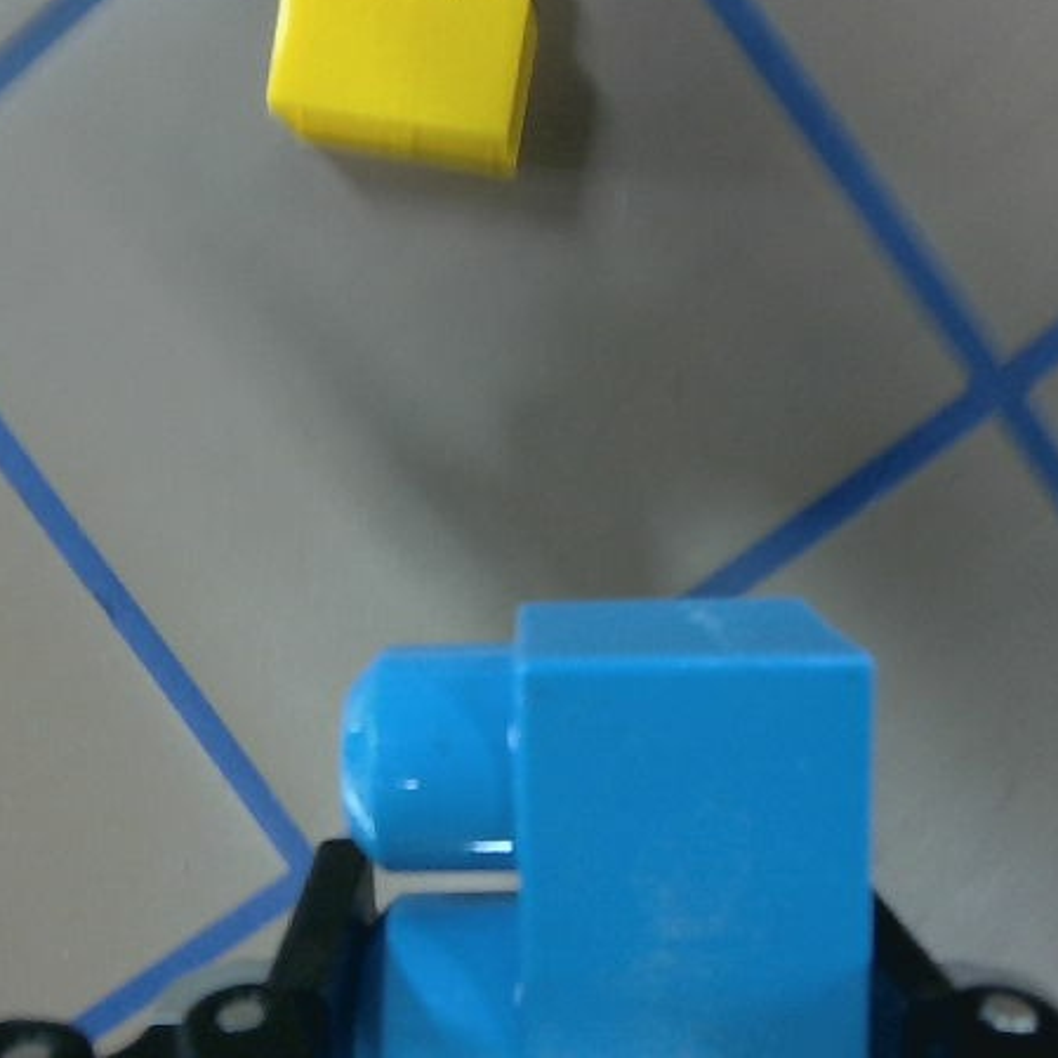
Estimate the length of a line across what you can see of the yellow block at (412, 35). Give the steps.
True span ≈ 6.3 cm
Edge pixels: (280, 16), (531, 53)
Span in the image = sqrt((531 - 280)^2 + (53 - 16)^2) = 254 px
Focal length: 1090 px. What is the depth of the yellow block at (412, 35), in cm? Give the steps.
Distance = focal length * true span / span in the image = 1090 * 6.3 / 254 = 27.0 cm
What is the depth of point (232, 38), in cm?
30.2
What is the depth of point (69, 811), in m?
0.33
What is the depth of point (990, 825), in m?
0.30
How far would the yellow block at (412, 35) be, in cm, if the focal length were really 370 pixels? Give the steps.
Distance = focal length * true span / span in the image = 370 * 6.3 / 254 = 9.2 cm
